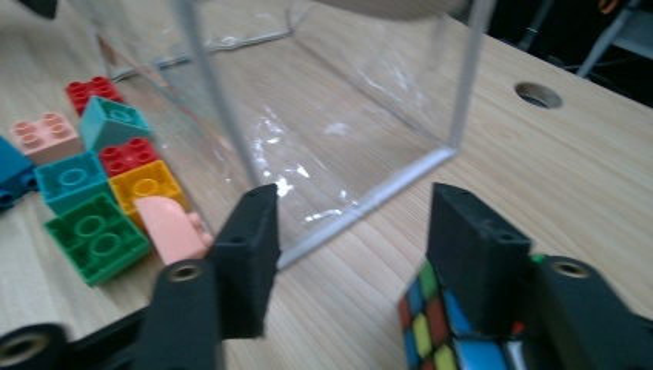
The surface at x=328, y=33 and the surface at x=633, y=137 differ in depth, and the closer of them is the surface at x=633, y=137.
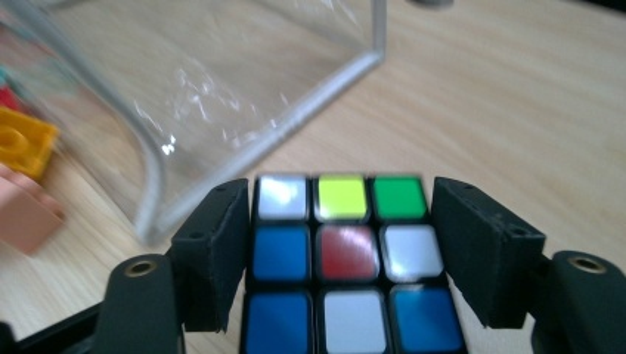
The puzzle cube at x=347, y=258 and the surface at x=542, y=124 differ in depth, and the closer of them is the puzzle cube at x=347, y=258.
